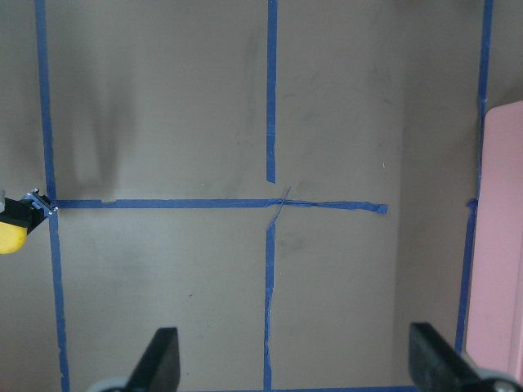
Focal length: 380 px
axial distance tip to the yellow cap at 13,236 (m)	0.181
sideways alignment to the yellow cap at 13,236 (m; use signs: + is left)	0.240
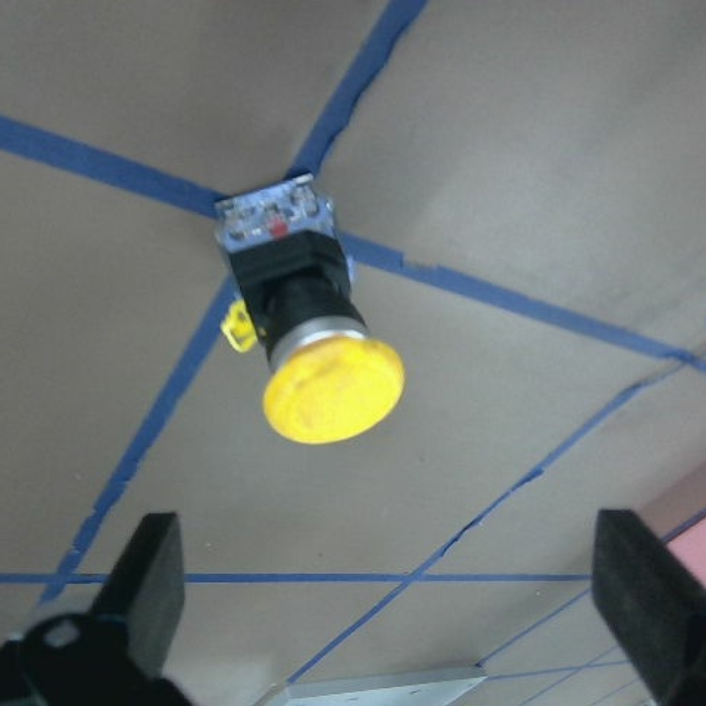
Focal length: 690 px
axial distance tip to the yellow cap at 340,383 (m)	0.017
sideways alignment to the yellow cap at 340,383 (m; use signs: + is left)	0.011
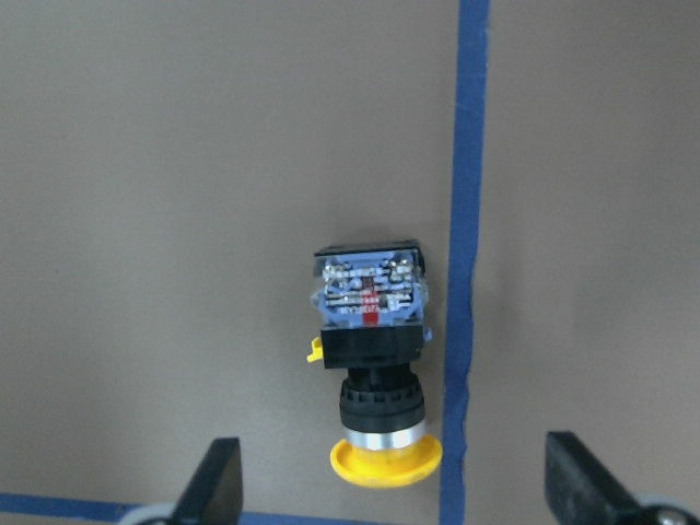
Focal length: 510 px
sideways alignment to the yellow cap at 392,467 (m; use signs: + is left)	-0.001
